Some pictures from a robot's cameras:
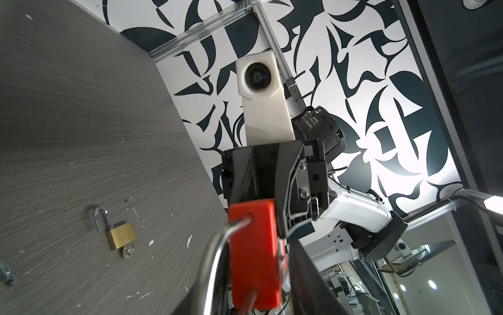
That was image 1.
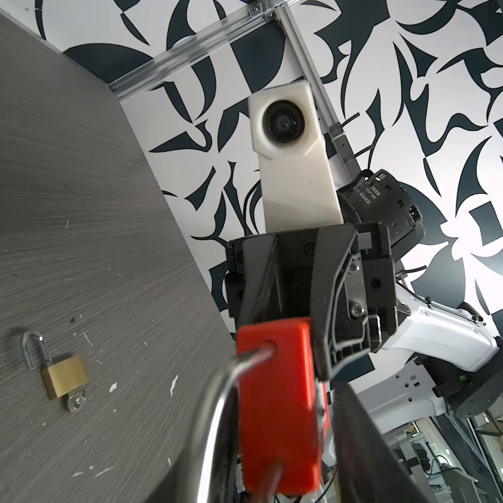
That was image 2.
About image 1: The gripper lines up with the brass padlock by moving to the left.
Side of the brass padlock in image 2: left.
